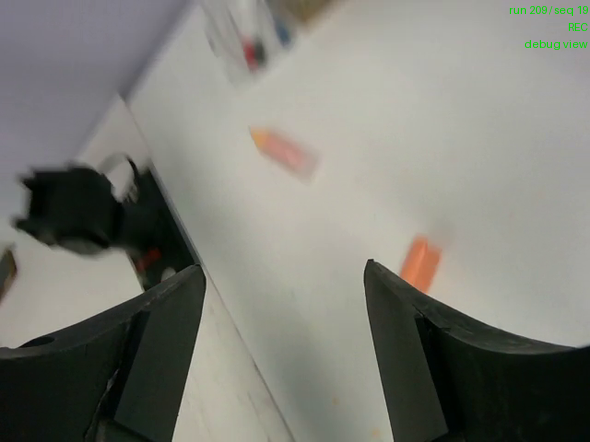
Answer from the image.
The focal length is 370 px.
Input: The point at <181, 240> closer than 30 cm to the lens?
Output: Nope.
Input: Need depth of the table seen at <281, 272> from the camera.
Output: About 36.1 cm.
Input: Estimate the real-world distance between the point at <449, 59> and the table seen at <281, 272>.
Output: About 24.2 cm.
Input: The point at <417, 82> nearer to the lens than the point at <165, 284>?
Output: Nope.
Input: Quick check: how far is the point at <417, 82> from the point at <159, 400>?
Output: About 31.4 cm.
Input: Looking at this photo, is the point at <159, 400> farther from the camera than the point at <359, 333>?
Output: Nope.
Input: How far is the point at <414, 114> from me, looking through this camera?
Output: About 31.4 cm.
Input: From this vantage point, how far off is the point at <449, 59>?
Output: About 30.6 cm.
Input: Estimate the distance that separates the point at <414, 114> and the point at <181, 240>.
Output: About 29.9 cm.
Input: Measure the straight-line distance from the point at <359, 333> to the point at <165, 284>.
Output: About 22.2 cm.
